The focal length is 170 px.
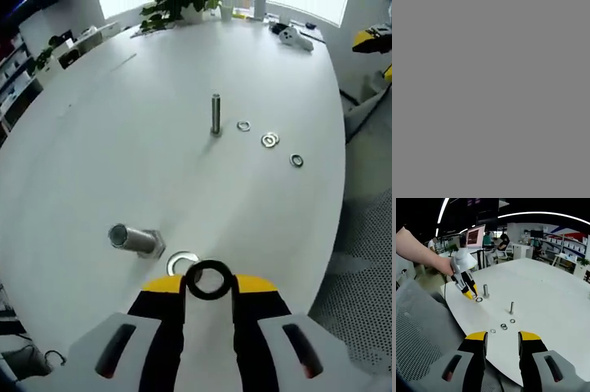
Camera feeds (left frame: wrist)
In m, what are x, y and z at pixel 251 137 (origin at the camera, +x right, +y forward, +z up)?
(0.072, 0.212, 0.078)

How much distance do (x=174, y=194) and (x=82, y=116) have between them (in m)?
0.29

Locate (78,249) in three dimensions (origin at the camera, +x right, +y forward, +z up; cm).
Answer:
(-15.4, 18.1, -6.8)

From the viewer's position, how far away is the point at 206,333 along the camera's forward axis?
0.14m

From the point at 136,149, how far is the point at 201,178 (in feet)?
0.33

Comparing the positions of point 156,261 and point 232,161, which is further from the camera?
point 232,161

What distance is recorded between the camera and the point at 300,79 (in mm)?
267

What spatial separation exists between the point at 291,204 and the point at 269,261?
0.07 m

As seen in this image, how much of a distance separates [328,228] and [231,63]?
0.37 metres

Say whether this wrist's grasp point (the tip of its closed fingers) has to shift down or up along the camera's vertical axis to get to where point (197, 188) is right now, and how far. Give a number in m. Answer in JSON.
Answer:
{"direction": "up", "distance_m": 0.061}

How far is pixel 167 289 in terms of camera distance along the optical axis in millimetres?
83

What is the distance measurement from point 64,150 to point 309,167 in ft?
1.34

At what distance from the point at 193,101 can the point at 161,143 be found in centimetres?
9.5

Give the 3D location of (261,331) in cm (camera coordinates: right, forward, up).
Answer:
(2.3, 4.6, -5.1)

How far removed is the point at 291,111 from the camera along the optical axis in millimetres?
227

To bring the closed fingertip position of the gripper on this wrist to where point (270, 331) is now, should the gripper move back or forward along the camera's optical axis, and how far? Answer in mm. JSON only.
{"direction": "back", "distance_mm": 78}

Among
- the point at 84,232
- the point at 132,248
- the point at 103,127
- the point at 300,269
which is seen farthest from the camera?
the point at 103,127

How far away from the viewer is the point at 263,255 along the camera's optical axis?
15.9 centimetres

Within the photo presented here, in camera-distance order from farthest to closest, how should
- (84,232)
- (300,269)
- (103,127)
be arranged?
(103,127), (84,232), (300,269)

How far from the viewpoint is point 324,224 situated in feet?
0.52

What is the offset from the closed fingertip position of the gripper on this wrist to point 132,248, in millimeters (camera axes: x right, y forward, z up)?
(-54, 0, 13)

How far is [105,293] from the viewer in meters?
0.16

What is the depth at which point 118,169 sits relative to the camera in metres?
0.21

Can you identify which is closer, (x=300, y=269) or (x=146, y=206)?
(x=300, y=269)

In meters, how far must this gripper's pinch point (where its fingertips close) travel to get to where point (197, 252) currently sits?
0.04

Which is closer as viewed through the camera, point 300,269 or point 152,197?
point 300,269

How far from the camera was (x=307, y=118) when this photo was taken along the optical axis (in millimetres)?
221
